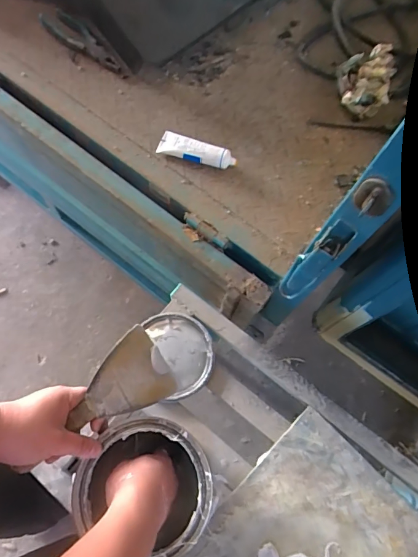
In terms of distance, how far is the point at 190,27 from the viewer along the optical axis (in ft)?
2.755

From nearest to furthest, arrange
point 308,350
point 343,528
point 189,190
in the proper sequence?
1. point 343,528
2. point 189,190
3. point 308,350

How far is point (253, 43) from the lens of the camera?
0.917m

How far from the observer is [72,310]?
54.86 inches

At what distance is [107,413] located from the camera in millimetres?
461

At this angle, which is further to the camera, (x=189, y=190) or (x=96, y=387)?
(x=189, y=190)

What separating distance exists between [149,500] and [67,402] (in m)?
0.137

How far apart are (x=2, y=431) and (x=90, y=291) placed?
1.060 m

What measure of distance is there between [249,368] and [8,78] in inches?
40.20

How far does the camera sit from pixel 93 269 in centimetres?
143.3

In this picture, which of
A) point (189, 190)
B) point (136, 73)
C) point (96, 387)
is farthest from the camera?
point (136, 73)

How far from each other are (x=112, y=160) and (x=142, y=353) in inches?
17.29

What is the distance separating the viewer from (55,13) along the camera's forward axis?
0.862m

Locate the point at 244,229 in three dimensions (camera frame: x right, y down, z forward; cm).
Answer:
(6.4, -9.0, 70.4)

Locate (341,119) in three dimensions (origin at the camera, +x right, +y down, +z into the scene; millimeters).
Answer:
(280, -336, 820)

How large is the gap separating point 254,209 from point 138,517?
0.524m

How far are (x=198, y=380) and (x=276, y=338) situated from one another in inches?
32.23

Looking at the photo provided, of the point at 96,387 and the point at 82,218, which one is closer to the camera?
the point at 96,387

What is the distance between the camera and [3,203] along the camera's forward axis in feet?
5.074

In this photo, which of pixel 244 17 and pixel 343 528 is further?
pixel 244 17

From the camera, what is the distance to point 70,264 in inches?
56.98

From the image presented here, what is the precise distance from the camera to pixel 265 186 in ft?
2.449

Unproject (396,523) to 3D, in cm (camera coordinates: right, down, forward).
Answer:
(27.3, 35.6, 56.4)
